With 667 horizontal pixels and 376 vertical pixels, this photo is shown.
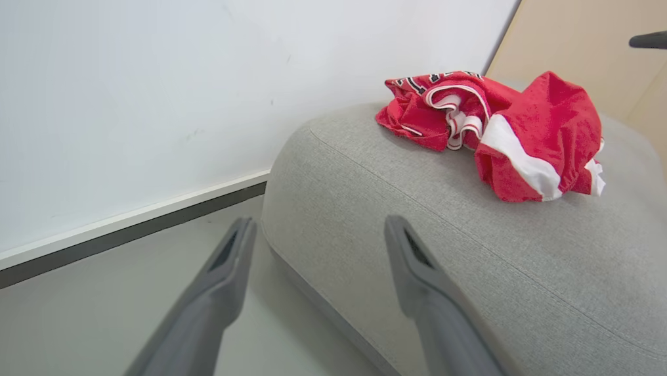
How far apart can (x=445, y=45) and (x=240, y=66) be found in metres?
0.830

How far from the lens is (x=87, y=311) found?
480mm

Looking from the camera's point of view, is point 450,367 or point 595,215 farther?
point 595,215

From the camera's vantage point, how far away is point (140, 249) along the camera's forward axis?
603mm

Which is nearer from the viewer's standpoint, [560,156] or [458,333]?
[458,333]

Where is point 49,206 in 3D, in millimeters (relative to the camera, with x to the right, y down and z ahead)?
(-447, 29, 466)

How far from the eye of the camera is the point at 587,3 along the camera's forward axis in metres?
1.148

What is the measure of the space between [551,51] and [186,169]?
1.385 m

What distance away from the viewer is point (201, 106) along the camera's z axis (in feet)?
1.916

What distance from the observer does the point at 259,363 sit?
493 millimetres

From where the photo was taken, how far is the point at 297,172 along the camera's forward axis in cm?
47.4

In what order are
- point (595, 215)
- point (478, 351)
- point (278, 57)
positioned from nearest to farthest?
point (478, 351) → point (595, 215) → point (278, 57)

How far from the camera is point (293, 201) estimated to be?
48.4cm

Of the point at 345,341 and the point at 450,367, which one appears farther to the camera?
the point at 345,341

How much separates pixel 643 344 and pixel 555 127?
232 mm

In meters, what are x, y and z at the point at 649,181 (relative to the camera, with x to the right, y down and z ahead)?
(0.523, -0.011, 0.535)

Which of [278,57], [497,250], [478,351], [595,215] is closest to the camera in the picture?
[478,351]

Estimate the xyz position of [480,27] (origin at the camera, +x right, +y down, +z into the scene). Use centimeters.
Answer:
(56.9, -62.1, 127.7)

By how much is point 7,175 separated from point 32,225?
98mm

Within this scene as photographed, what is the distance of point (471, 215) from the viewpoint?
370 millimetres

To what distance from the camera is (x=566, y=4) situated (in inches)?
46.87

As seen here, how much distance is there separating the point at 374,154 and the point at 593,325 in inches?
11.45

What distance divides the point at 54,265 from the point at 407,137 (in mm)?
623
